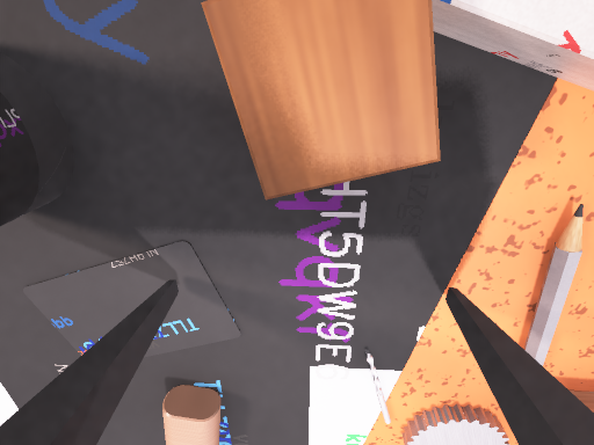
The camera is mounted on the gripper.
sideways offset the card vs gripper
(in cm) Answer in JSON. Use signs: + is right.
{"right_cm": -7.9}

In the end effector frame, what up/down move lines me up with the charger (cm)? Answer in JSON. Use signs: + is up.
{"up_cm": -7.0}

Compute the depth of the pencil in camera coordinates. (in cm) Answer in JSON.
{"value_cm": 10.8}

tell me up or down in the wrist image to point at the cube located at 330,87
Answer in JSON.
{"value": "up"}

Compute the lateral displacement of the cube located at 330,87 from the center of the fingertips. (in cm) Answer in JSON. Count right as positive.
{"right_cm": 0.3}

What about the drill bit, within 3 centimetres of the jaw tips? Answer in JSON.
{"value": false}

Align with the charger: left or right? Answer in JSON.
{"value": "left"}

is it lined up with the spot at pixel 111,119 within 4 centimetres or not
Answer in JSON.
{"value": false}

